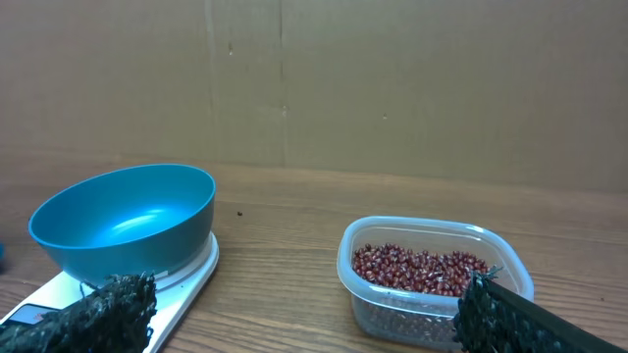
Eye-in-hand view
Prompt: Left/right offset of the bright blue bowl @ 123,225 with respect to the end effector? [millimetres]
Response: Left 227 millimetres.

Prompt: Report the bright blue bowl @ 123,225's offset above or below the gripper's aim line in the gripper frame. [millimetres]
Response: Down 140 millimetres.

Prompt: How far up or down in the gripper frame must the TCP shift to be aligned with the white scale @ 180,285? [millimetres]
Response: Down 164 millimetres.

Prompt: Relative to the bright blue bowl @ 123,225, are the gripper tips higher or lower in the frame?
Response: Lower.

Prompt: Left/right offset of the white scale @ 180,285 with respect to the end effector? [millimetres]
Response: Left 134 millimetres.

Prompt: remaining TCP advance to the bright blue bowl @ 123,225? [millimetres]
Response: 246 millimetres.

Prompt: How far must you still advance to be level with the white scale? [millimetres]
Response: 172 millimetres.

